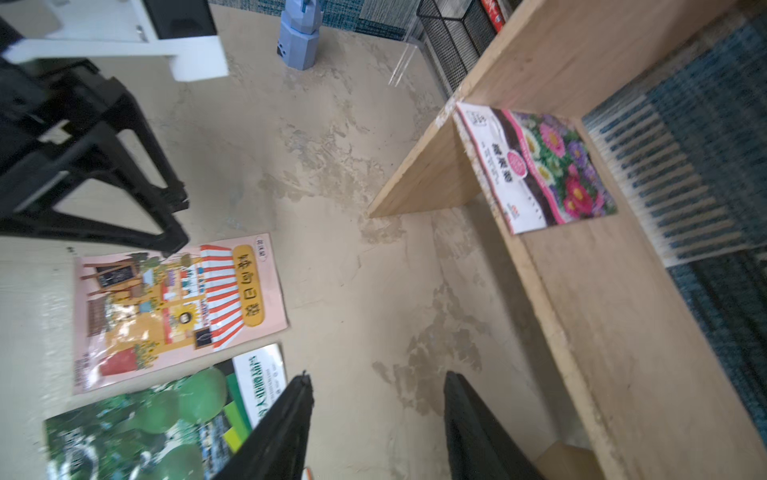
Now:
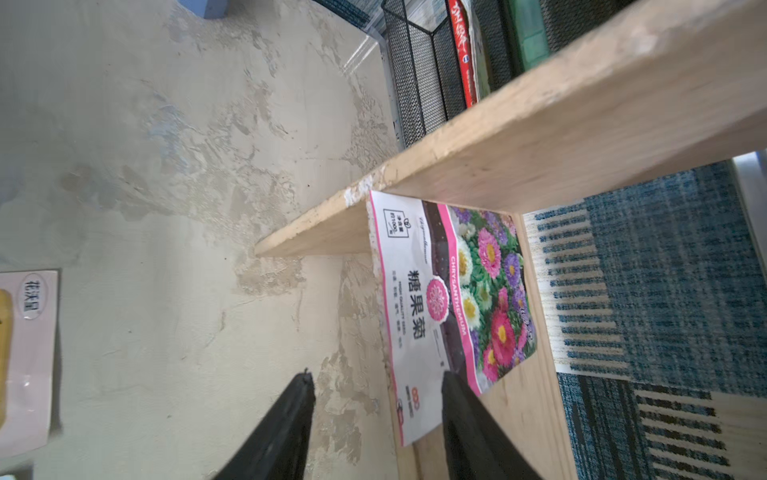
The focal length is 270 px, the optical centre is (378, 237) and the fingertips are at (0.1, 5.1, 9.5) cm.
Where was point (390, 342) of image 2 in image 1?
[490, 180]
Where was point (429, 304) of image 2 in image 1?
[511, 164]
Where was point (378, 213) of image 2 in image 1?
[463, 113]
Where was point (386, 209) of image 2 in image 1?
[468, 111]
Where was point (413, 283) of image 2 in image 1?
[496, 151]
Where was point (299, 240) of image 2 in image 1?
[402, 184]
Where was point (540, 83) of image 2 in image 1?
out of view
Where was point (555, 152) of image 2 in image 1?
[571, 31]
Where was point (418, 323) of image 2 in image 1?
[506, 173]
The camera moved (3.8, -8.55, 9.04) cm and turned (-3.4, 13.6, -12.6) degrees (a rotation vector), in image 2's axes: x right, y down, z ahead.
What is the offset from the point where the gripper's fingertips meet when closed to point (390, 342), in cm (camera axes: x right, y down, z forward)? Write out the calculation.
Match in image 1: (490, 180)
Lens distortion: small, but non-square pixels can throw off triangulation
Depth ≈ 12.8 cm
Right of the camera ≈ 0.6 cm
Down from the camera ≈ 4.6 cm
Offset = (right, down, depth) - fingertips = (0.6, 4.6, 12.8) - (0.1, 5.1, 9.5) = (0.5, -0.5, 3.3) cm
Between the fingers? no
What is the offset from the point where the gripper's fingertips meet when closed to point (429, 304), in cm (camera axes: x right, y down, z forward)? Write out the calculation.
Match in image 1: (511, 164)
Lens distortion: small, but non-square pixels can throw off triangulation
Depth ≈ 15.2 cm
Right of the camera ≈ 2.9 cm
Down from the camera ≈ 3.5 cm
Offset = (right, down, depth) - fingertips = (2.9, 3.5, 15.2) - (0.1, 5.1, 9.5) = (2.8, -1.6, 5.7) cm
Between the fingers? no
